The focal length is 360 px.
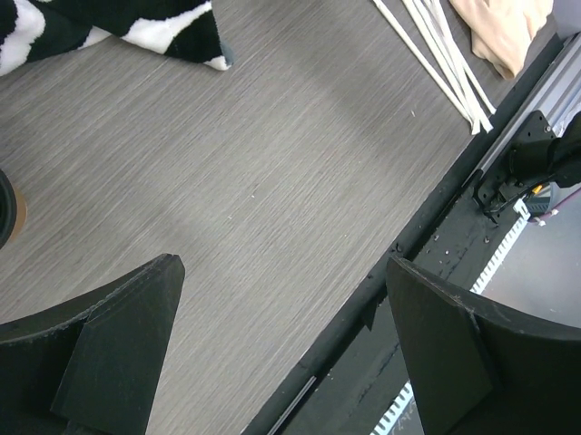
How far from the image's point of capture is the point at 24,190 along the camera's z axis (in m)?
0.310

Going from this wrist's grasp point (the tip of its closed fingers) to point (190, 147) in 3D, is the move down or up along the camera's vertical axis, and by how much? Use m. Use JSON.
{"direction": "up", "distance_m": 0.092}

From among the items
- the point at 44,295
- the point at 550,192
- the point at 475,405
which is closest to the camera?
the point at 475,405

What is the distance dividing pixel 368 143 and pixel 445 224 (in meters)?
0.165

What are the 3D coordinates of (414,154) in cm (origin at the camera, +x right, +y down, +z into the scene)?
(16.5, -8.7, 47.7)

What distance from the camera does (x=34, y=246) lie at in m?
0.313

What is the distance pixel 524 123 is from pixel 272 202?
0.440 meters

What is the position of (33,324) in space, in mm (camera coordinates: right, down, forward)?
(-55, 23, 76)

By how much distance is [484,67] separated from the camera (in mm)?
528

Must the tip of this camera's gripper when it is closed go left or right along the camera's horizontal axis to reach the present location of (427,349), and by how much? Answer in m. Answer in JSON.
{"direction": "right", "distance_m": 0.045}

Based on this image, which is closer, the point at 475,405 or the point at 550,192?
the point at 475,405

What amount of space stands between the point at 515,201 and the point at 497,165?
65 mm

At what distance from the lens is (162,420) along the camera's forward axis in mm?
354

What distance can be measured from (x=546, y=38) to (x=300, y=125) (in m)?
0.493

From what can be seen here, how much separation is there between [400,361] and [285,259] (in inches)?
8.40

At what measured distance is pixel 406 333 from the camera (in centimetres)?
12.6

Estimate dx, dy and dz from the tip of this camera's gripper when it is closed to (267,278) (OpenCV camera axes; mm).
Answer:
(-23, 48, 248)

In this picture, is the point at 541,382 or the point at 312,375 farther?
the point at 312,375

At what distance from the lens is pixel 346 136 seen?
43.7cm

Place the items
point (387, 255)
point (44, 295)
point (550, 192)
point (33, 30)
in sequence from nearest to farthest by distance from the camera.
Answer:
point (33, 30)
point (44, 295)
point (387, 255)
point (550, 192)

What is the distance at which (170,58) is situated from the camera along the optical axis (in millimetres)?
357

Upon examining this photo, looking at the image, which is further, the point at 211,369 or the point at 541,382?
the point at 211,369

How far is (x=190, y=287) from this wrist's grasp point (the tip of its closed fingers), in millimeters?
243

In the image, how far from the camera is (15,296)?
1.009 ft

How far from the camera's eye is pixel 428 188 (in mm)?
486

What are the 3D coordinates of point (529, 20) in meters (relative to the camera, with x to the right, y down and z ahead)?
(0.357, -0.298, 0.528)

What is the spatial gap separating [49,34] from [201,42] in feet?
0.418
